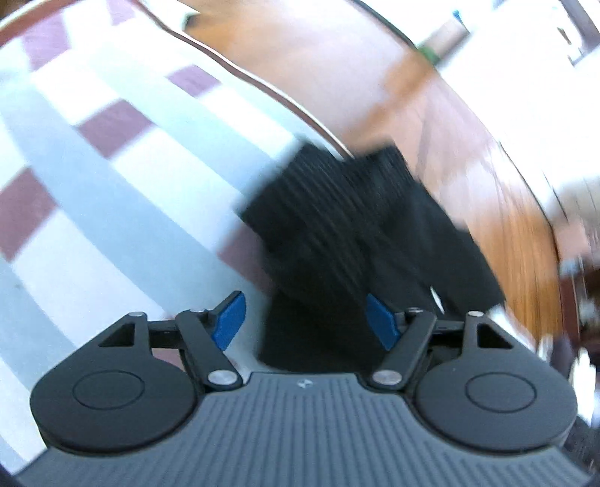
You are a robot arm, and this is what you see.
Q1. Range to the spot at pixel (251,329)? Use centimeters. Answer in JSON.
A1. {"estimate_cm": 22.9}

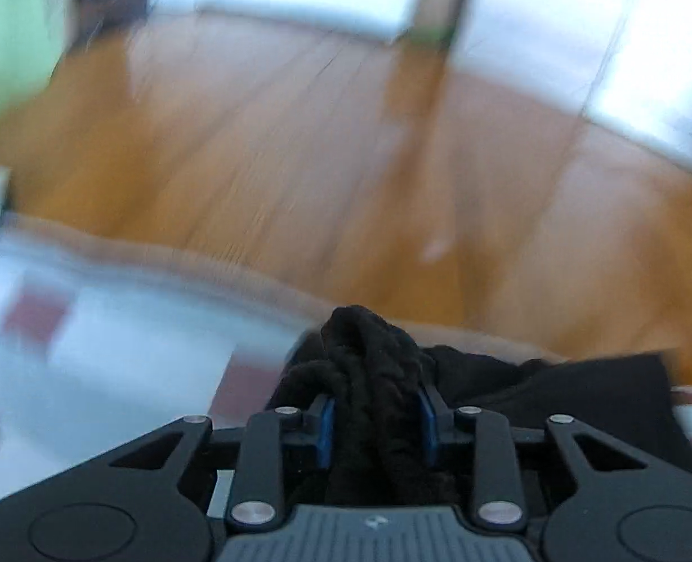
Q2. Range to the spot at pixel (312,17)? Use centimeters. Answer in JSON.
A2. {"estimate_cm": 122.0}

